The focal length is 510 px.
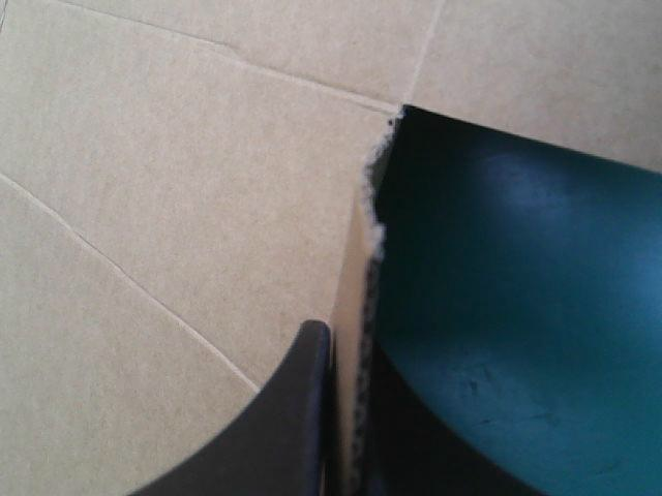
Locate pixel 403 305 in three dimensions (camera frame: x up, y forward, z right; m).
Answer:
(-0.030, 0.188, 0.027)

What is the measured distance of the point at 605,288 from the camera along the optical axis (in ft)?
0.52

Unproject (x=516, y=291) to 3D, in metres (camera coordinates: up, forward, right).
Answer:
(-0.023, 0.171, 0.062)

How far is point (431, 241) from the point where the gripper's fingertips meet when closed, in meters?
0.07

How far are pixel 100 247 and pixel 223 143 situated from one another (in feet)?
0.29

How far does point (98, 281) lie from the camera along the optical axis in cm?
25.6

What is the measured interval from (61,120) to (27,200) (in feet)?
0.16

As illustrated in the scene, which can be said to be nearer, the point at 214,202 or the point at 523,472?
the point at 523,472

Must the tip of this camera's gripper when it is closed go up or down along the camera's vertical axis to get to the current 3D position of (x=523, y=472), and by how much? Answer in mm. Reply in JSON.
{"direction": "down", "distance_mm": 50}

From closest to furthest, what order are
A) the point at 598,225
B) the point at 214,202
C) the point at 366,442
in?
the point at 366,442 < the point at 598,225 < the point at 214,202

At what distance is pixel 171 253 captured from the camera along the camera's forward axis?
0.23 meters

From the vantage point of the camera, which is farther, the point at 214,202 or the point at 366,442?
the point at 214,202

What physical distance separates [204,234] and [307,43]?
9.2 centimetres

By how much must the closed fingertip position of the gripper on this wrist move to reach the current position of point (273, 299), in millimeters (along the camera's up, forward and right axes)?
(1, 89, -24)

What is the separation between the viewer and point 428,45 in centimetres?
18.2

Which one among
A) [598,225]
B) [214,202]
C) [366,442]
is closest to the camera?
[366,442]

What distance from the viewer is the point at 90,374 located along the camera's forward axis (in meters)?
0.26

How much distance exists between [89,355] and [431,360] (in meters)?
0.17

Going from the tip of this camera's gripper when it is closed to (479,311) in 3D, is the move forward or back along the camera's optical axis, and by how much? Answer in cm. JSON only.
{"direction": "forward", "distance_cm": 5.4}

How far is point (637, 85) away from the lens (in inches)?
6.07

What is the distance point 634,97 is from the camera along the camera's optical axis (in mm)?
155

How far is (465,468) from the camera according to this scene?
6.6cm

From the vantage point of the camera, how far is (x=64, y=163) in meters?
0.27

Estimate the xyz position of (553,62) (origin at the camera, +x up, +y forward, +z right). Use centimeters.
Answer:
(5.2, 16.4, 7.1)

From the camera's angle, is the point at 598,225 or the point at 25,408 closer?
the point at 598,225

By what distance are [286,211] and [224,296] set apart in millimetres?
48

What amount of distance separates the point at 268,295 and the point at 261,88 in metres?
0.09
